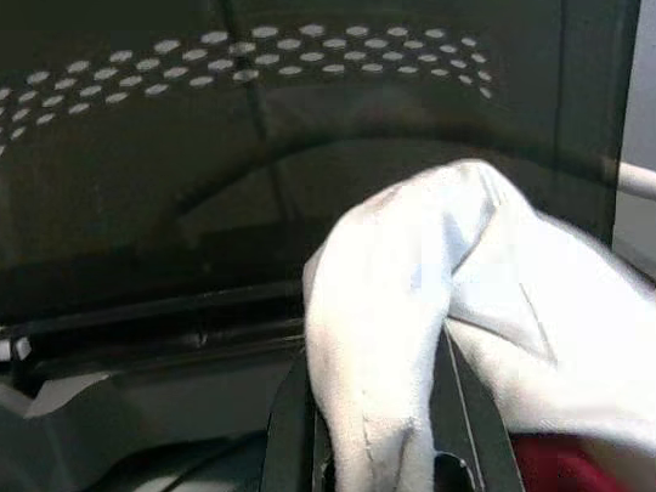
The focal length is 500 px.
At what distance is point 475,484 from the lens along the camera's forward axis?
0.065m

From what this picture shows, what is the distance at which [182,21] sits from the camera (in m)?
0.231

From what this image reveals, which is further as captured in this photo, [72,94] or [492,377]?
[72,94]

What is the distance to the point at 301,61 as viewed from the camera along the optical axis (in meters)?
0.248

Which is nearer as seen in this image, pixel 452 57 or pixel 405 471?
pixel 405 471

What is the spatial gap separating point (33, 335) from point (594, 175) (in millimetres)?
332

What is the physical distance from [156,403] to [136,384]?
0.060ft

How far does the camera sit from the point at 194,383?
0.938 ft

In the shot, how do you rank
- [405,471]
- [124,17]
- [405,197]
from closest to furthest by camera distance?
[405,471] → [405,197] → [124,17]

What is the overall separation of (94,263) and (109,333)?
41 mm

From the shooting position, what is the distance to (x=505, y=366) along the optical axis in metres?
0.094

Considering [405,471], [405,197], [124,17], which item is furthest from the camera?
[124,17]

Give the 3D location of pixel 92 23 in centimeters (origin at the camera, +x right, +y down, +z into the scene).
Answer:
(-11.0, -10.4, 22.4)

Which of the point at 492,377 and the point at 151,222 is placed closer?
the point at 492,377

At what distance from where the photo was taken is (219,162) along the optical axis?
0.859 ft

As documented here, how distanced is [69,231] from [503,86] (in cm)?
24.6

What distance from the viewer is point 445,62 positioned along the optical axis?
0.850 ft

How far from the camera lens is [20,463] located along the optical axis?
0.259 m

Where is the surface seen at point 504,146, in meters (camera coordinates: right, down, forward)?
(0.099, -0.056, 0.282)

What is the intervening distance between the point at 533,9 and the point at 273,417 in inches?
10.10

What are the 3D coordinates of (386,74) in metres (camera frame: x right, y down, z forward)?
(0.031, -0.089, 0.258)

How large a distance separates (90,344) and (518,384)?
0.816 feet

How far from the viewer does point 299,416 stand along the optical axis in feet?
0.236
